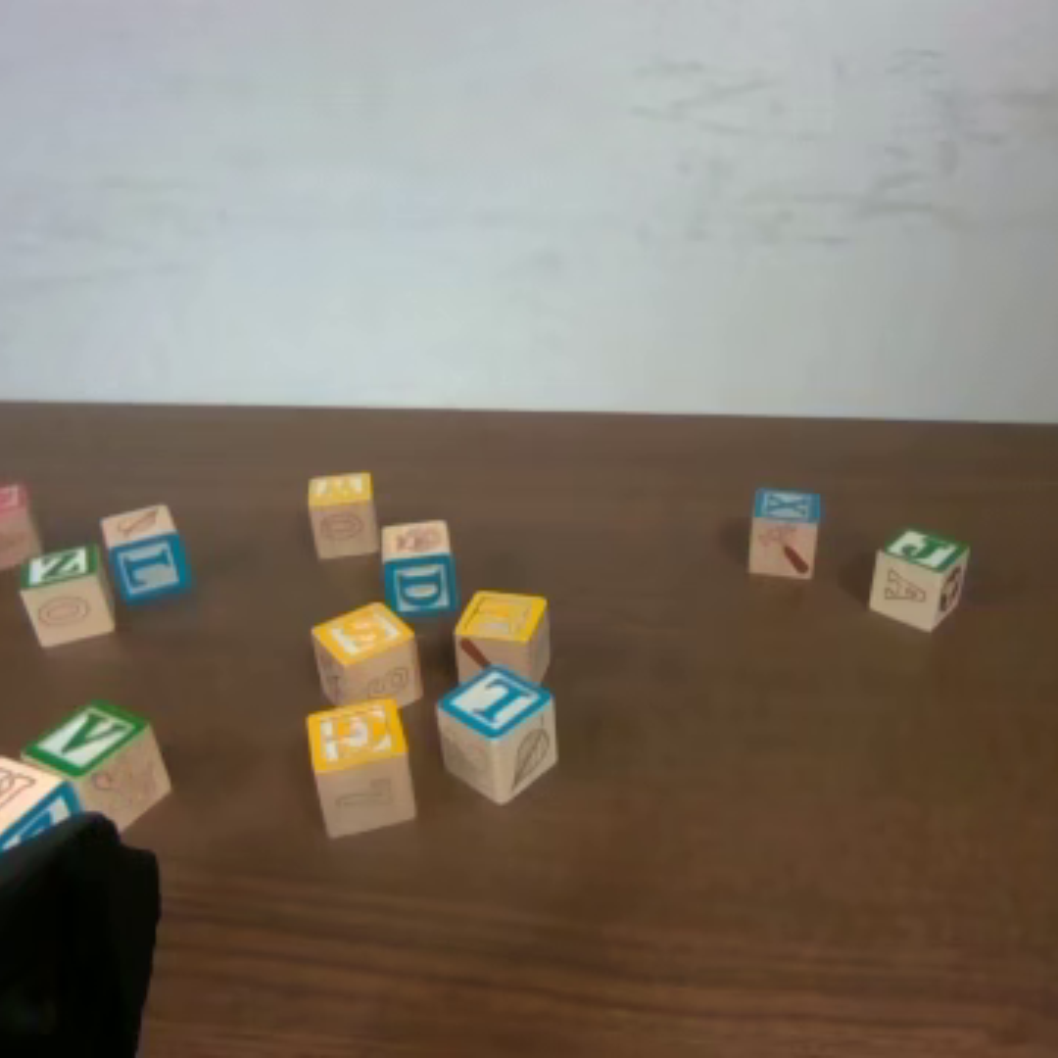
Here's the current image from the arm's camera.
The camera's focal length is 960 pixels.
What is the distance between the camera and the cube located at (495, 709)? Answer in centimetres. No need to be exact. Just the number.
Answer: 33
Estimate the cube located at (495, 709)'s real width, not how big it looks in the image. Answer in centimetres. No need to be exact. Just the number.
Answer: 5
